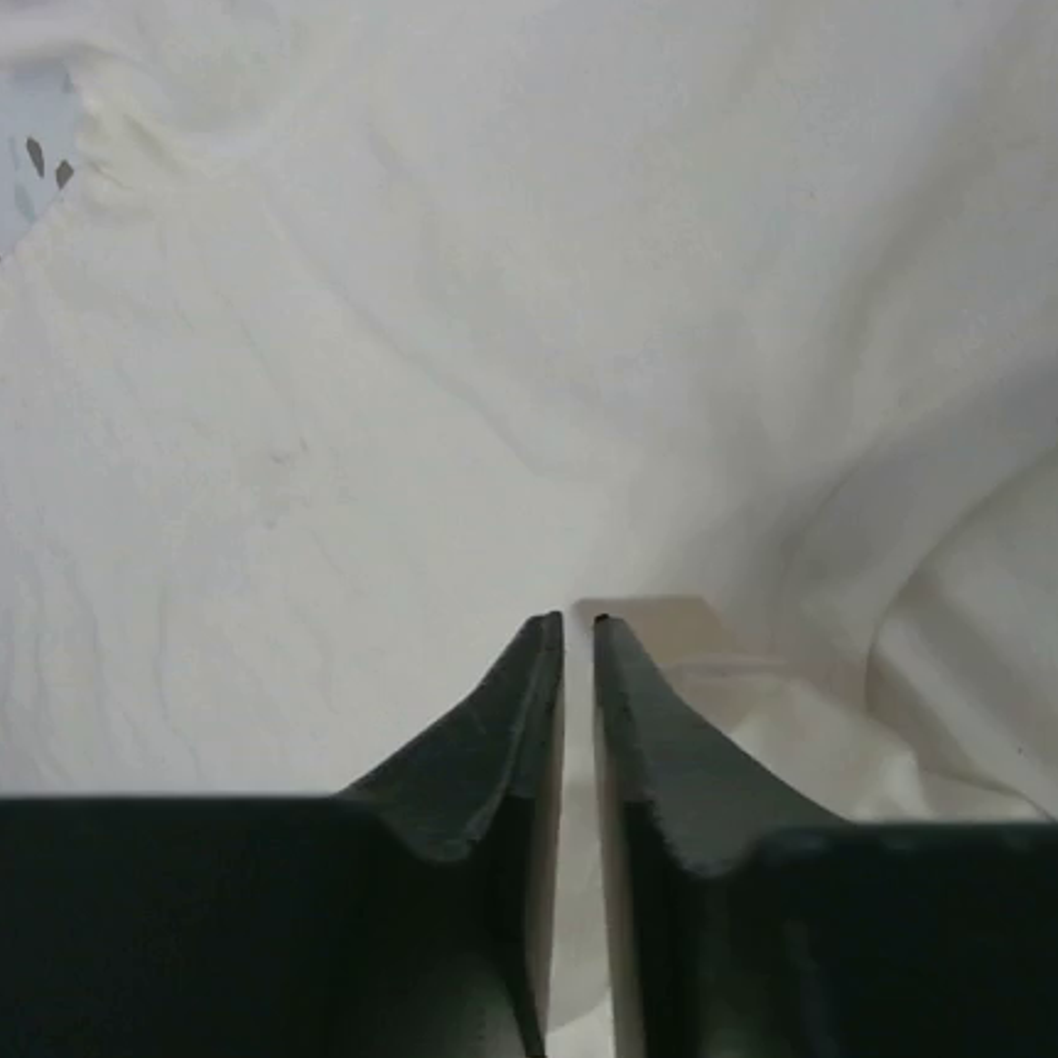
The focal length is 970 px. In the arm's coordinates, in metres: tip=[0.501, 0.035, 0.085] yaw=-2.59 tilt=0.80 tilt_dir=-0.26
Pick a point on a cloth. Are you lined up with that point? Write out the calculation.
Cloth: at (497, 271)
Going straight down, the gripper lands at: (769, 520)
Gap right in the picture ≈ -0.068 m
Gap up in the picture ≈ 0.048 m
Picture right, in the arm's axes = (cos(yaw), sin(yaw)) = (cos(-2.59), sin(-2.59)) = (-0.852, -0.524)
Picture up, in the arm's axes = (-sin(yaw), cos(yaw)) = (0.524, -0.852)
Move = gap right × picture right + gap up × picture up = -0.068 × (-0.852, -0.524) + 0.048 × (0.524, -0.852) = (0.083, -0.005) m
New position = tip + move = (0.501, 0.035) + (0.083, -0.005) = (0.584, 0.030) m
Length of the move = √(0.083² + (-0.005)²) = 0.083 m
Lined up (within 0.02 m)? 0.083 ≥ 0.02, so no
